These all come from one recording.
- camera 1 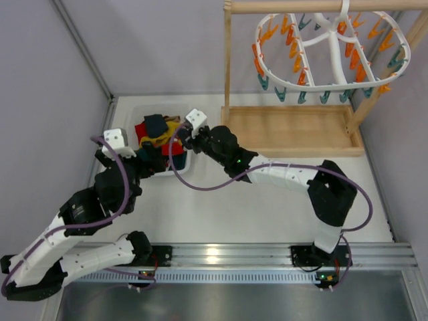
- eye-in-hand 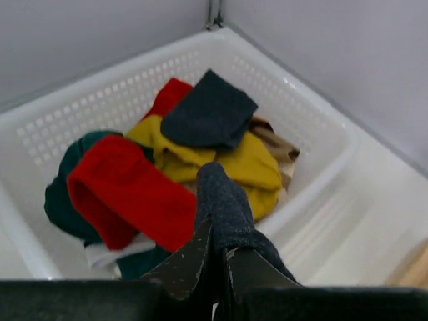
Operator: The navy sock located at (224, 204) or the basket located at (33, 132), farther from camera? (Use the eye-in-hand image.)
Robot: The basket.
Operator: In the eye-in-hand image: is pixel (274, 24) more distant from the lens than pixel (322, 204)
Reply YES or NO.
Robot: YES.
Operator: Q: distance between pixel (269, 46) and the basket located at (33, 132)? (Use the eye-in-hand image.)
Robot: 464 mm.
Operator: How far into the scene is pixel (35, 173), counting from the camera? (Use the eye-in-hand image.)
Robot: 373 mm.
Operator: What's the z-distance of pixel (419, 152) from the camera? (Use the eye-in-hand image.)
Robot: 505 mm.
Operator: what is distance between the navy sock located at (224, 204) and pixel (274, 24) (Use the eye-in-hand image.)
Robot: 563 mm.
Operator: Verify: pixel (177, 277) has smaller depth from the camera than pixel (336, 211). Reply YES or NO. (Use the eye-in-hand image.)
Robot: YES.
